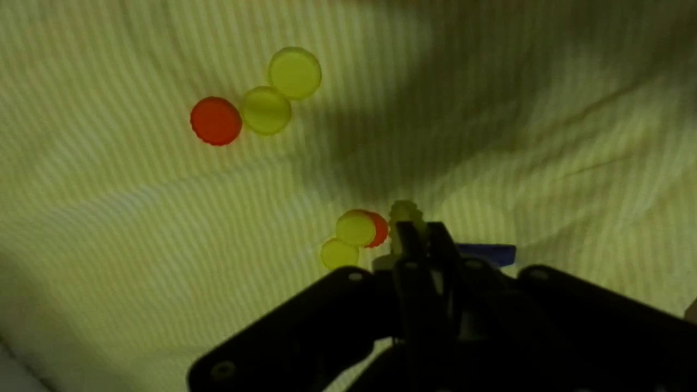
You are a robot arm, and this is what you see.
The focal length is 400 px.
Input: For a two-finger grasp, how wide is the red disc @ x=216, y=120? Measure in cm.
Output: ~3.3cm
